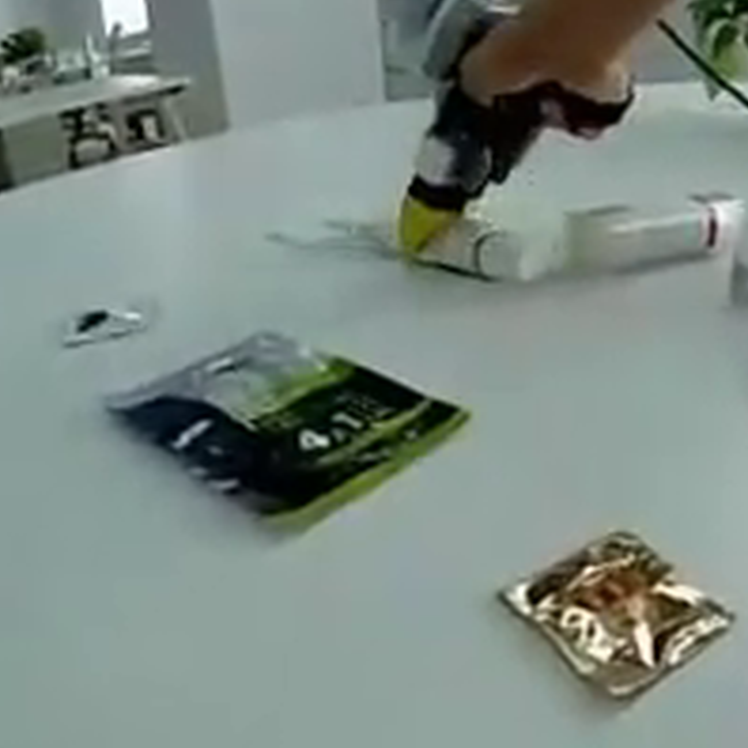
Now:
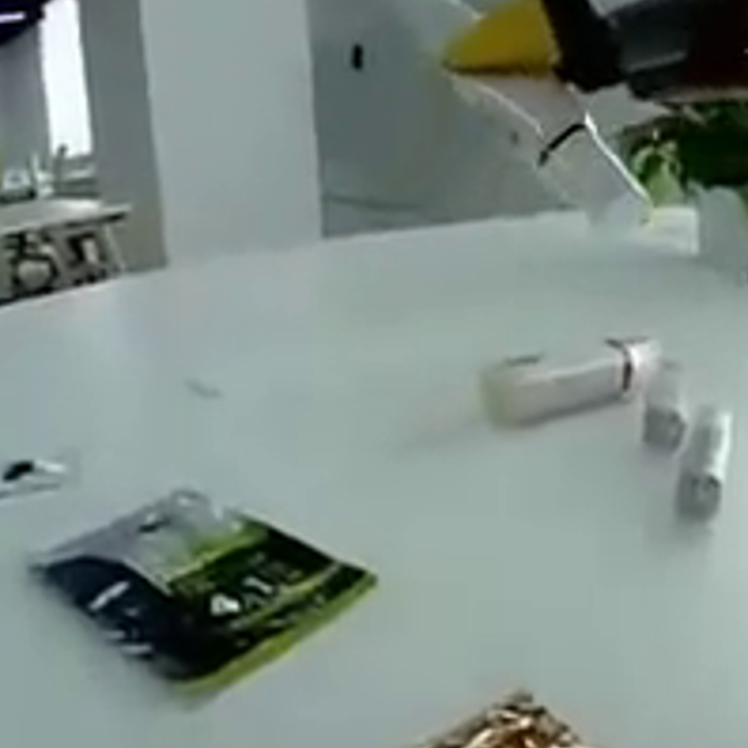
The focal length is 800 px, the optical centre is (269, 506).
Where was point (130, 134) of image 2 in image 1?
[186, 9]
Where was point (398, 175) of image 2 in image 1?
hidden
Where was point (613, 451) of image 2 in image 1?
[701, 304]
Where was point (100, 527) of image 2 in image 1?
[179, 368]
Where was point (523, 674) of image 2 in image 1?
[623, 514]
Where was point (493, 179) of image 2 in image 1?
hidden
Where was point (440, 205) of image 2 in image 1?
hidden
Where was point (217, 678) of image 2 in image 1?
[308, 511]
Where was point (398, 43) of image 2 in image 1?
out of view
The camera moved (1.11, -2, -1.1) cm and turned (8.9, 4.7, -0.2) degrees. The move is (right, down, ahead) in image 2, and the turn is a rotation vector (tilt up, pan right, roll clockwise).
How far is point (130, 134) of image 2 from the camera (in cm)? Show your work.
Match in image 1: (186, 9)
Lens distortion: too large to triangulate
Depth ≈ 271.6 cm
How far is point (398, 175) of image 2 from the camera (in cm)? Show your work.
Match in image 1: hidden, so can't triangulate
Depth ≈ 340.5 cm
